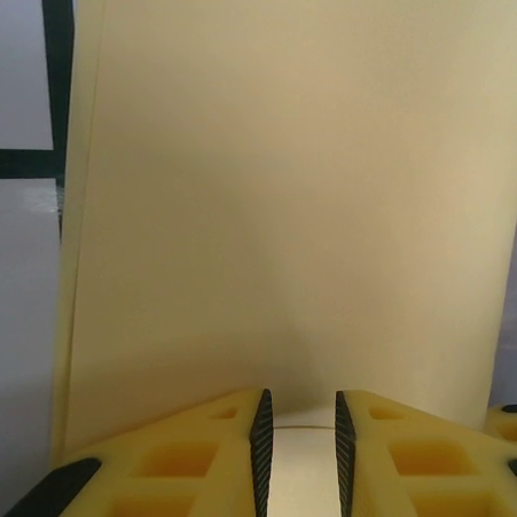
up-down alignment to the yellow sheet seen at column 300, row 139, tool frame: 5 cm up.
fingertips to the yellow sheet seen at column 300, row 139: 6 cm.
